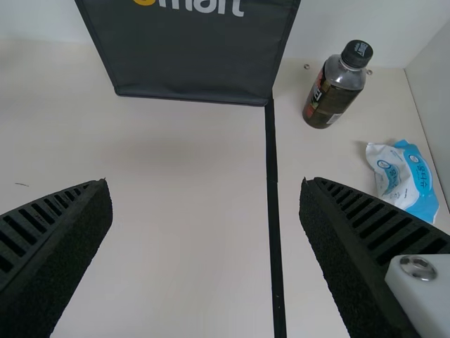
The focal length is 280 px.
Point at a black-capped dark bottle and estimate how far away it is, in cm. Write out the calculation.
Location: (334, 92)
Edge pixels: (318, 128), (360, 40)
Size in pixels = √((360 - 318)² + (128 - 40)²) = 98 px
Actual size ≈ 16.5 cm
Distance from the camera = focal length × actual size / size in pixels = 280 × 16.5 / 98 = 47.1 cm
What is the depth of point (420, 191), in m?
0.420
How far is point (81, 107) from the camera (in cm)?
50.9
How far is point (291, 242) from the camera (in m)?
0.432
